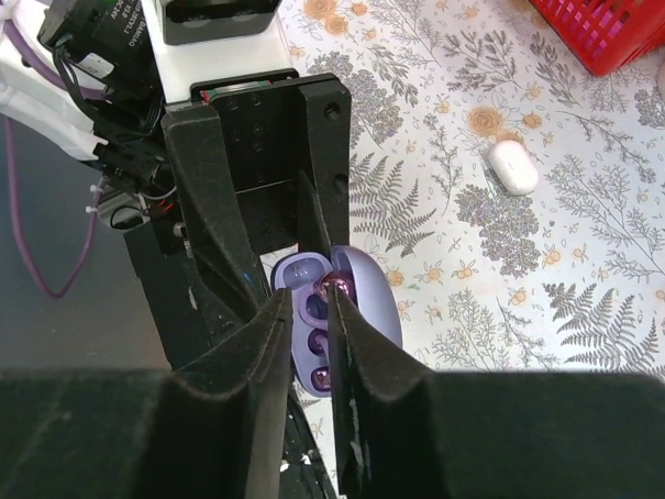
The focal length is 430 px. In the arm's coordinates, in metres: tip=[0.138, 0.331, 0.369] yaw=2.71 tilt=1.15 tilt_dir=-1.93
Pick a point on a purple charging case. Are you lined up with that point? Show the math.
Purple charging case: pixel (297, 270)
Spot straight below the gripper: (325, 308)
Gap right in the image ≈ -0.012 m
Gap up in the image ≈ 0.016 m
Image right, in the arm's axes = (cos(yaw), sin(yaw)) = (cos(2.71), sin(2.71)) = (-0.908, 0.418)
Image up, in the arm's axes = (-sin(yaw), cos(yaw)) = (-0.418, -0.908)
Move = gap right * image right + gap up * image up = -0.012 * (-0.908, 0.418) + 0.016 * (-0.418, -0.908) = (0.004, -0.020) m
Goal = tip + move = (0.138, 0.331) + (0.004, -0.020) = (0.142, 0.311) m
Length of the move = sqrt(0.004^2 + (-0.020)^2) = 0.02040 m
Lined up (within 0.02 m)? 0.02040 >= 0.02, so no
